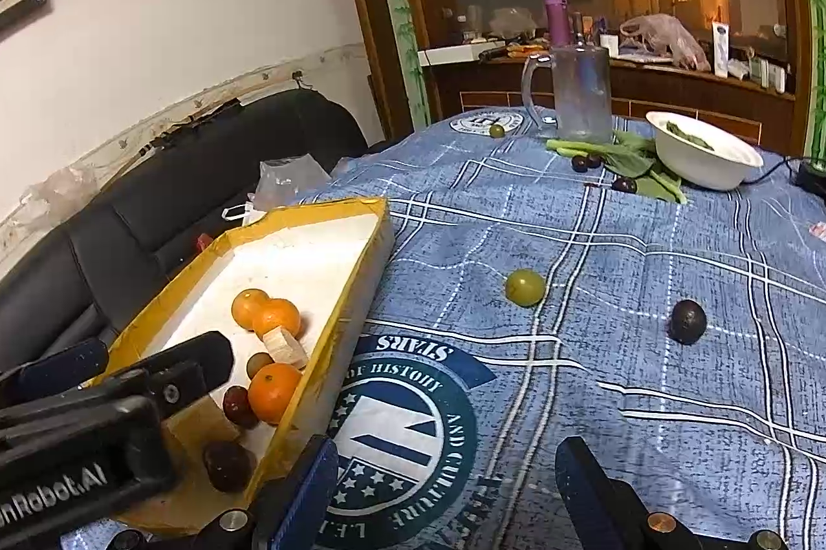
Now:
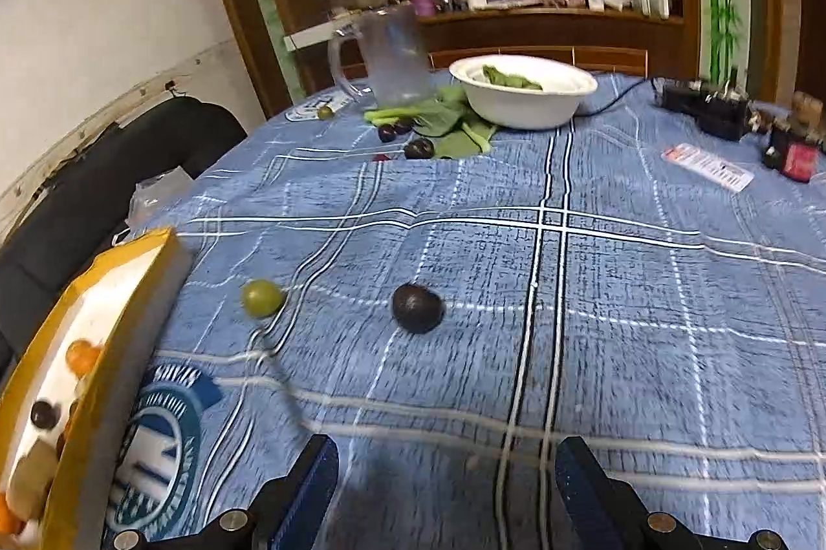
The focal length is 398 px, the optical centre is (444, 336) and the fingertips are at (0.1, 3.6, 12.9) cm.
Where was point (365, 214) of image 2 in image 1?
[596, 233]
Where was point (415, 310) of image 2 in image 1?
[692, 324]
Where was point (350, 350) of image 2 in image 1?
[636, 350]
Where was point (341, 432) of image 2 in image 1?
[649, 418]
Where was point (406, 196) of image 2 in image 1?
[633, 226]
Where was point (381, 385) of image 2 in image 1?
[670, 382]
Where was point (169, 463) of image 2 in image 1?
[425, 440]
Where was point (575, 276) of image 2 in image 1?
[780, 319]
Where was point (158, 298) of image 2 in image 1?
[374, 267]
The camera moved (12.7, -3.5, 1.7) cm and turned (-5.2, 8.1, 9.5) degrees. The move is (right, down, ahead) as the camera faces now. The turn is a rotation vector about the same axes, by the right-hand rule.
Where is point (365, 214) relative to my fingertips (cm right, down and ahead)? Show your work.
Same point in image 1: (596, 233)
Lens distortion: too large to triangulate
Estimated depth ≈ 29.3 cm
Right of the camera ≈ -6.2 cm
Down from the camera ≈ -9.5 cm
Offset = (right, down, depth) − fingertips = (-6.2, -9.5, 29.3) − (0.1, 3.6, 12.9) = (-6.3, -13.1, 16.4) cm
Between the fingers? no
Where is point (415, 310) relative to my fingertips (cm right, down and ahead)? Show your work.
Same point in image 1: (692, 324)
Lens distortion: too large to triangulate
Estimated depth ≈ 19.8 cm
Right of the camera = (x − centre x) × depth ÷ focal length = (415 − 444) × 19.8 ÷ 398 = -1.4 cm
Down from the camera = (y − centre y) × depth ÷ focal length = (310 − 336) × 19.8 ÷ 398 = -1.3 cm
Offset = (right, down, depth) − fingertips = (-1.4, -1.3, 19.8) − (0.1, 3.6, 12.9) = (-1.5, -4.9, 6.9) cm
Between the fingers? no
